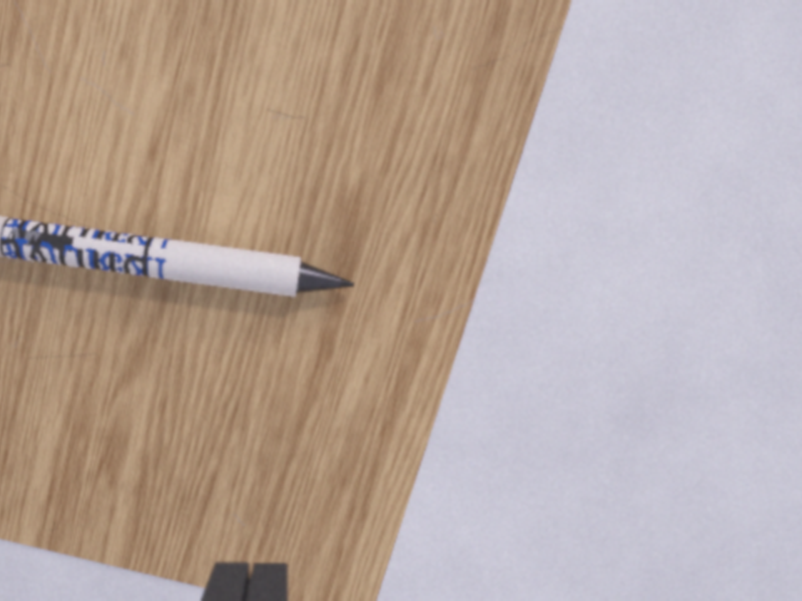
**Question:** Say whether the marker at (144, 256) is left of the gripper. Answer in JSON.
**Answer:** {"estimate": true}

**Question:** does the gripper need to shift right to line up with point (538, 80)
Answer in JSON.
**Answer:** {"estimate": true}

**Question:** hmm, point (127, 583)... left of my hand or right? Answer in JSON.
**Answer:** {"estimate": "left"}

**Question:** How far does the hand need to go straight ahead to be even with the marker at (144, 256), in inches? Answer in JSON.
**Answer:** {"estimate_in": 3.8}

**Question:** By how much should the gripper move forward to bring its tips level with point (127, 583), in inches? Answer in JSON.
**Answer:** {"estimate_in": 4.4}

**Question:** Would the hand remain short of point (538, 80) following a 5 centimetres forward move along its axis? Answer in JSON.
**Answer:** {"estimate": true}

